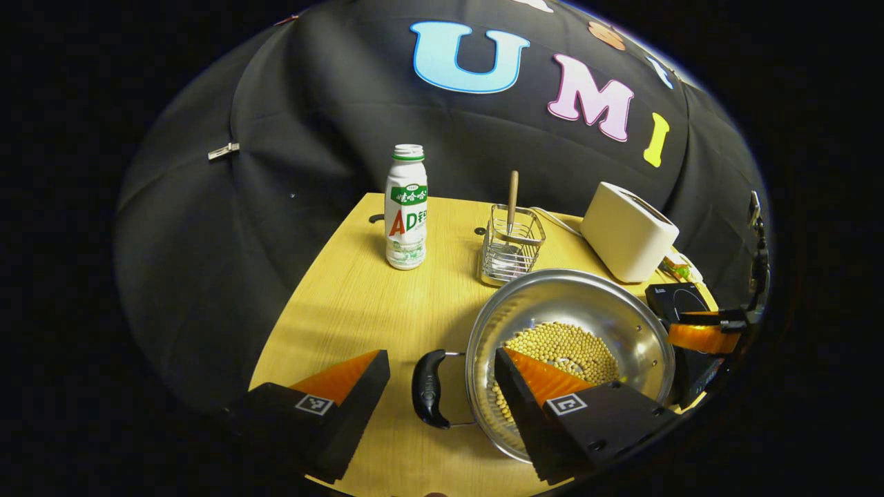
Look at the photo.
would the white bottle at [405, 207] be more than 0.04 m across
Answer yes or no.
yes
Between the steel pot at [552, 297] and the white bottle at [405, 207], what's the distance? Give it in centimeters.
22.7 cm
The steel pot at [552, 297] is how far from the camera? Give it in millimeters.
264 mm
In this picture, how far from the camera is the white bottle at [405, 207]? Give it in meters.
0.264 m
